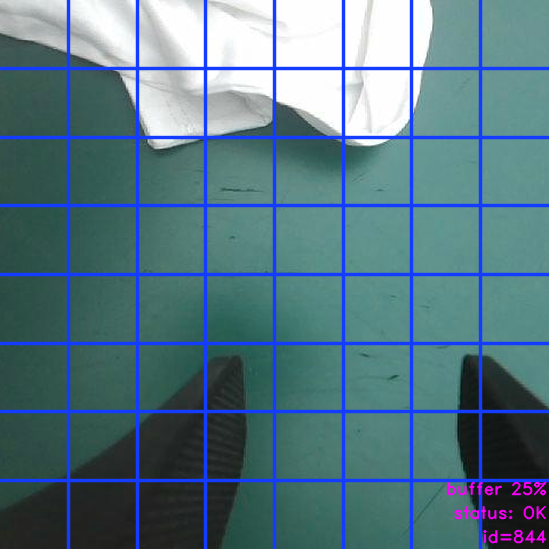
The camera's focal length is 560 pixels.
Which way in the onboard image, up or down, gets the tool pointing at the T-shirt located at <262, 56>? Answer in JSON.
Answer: {"answer": "up"}
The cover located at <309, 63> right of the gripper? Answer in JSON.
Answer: {"answer": false}
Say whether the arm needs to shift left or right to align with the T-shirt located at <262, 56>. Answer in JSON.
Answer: {"answer": "left"}
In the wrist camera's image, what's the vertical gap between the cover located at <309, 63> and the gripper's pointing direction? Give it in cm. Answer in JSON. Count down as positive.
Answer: {"down_cm": -5.8}
